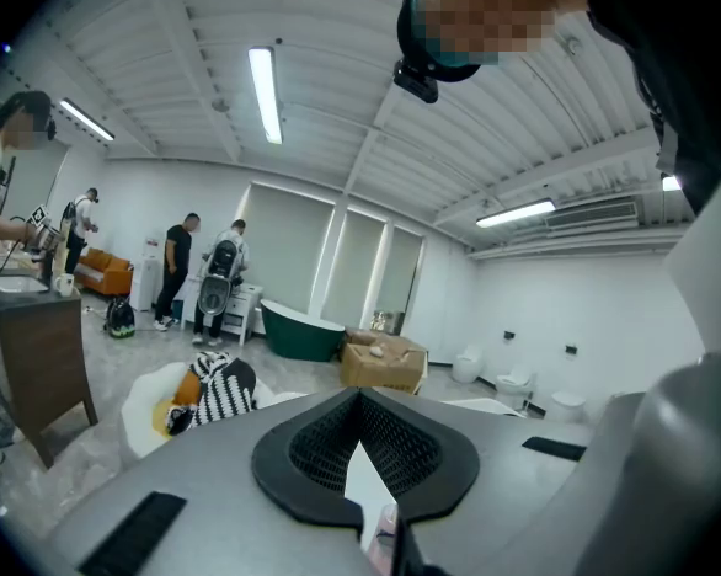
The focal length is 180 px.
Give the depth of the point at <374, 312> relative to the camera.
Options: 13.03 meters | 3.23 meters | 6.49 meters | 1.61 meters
3.23 meters
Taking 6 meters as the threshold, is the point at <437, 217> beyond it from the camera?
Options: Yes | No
No
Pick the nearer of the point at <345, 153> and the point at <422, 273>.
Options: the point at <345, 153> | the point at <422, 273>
the point at <345, 153>
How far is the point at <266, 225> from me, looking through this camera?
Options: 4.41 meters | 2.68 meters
2.68 meters
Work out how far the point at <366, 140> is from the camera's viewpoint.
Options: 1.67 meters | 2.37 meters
1.67 meters
